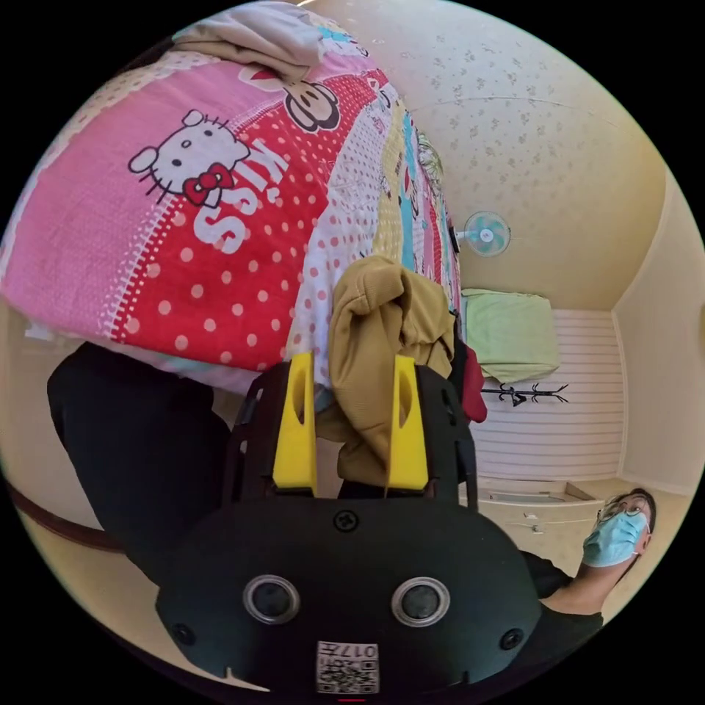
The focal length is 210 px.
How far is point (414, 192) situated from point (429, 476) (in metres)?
0.818

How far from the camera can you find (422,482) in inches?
2.43

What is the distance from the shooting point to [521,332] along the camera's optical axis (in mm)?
1937

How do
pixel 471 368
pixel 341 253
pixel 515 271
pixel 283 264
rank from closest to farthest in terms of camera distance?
pixel 283 264, pixel 341 253, pixel 471 368, pixel 515 271

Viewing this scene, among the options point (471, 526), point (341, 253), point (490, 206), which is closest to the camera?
point (471, 526)

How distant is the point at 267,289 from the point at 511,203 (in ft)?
6.703

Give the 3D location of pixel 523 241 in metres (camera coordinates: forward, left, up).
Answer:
(1.391, -1.602, 1.137)

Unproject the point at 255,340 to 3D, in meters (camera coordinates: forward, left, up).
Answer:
(0.136, 0.071, 0.015)

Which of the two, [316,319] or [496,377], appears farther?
[496,377]

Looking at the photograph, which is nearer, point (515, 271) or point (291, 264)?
point (291, 264)

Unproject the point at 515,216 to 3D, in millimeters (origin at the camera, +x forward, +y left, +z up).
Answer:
(1181, -1366, 1233)

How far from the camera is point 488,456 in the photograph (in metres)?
2.127

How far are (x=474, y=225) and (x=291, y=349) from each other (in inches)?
71.02

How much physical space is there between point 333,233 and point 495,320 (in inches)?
100.32

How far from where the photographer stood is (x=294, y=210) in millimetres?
145

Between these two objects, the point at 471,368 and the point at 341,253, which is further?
the point at 471,368

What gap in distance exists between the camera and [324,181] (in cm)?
17.9

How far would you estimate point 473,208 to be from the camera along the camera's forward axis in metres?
1.282

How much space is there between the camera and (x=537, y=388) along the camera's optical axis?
189.6 centimetres

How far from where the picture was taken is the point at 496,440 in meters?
2.127

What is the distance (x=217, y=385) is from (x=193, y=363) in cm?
3.3

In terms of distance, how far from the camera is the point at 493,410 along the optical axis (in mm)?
2220

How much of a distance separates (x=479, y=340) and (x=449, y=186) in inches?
64.23
